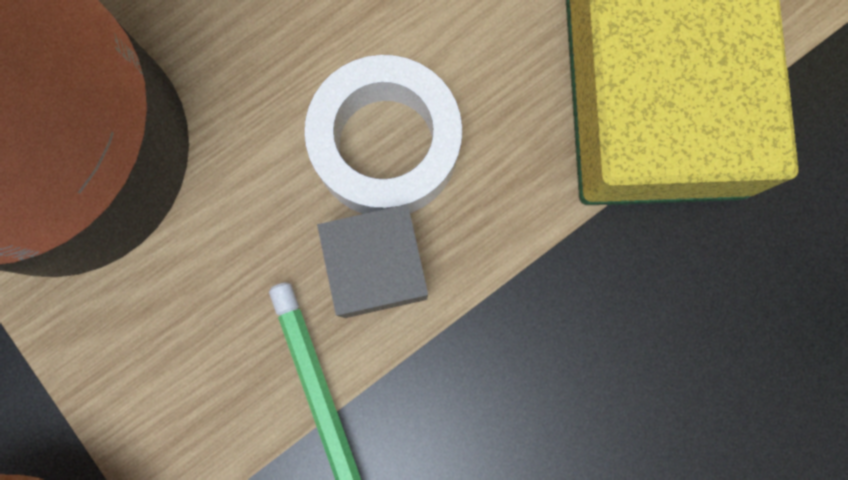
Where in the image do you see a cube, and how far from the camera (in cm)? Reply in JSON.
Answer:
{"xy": [372, 262], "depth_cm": 21.9}

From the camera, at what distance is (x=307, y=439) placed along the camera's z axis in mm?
241

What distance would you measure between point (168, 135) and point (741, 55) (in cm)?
17.7

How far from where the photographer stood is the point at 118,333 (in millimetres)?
243

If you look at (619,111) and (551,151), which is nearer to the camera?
(619,111)

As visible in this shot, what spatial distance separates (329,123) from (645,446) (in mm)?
147

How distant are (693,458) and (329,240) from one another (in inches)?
5.45

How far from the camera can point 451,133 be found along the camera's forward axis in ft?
0.77

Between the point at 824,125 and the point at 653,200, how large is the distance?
0.07 meters

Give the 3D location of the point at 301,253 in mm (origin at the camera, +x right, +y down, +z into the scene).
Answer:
(-41, 5, 247)

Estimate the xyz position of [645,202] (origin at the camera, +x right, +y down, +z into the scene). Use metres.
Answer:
(0.074, -0.013, 0.247)

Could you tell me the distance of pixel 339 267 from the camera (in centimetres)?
21.8

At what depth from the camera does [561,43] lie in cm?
25.7

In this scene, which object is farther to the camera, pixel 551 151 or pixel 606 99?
pixel 551 151

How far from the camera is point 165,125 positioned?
228 millimetres

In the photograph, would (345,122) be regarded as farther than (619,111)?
Yes

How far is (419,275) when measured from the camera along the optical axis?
0.22m

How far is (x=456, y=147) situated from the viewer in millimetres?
233
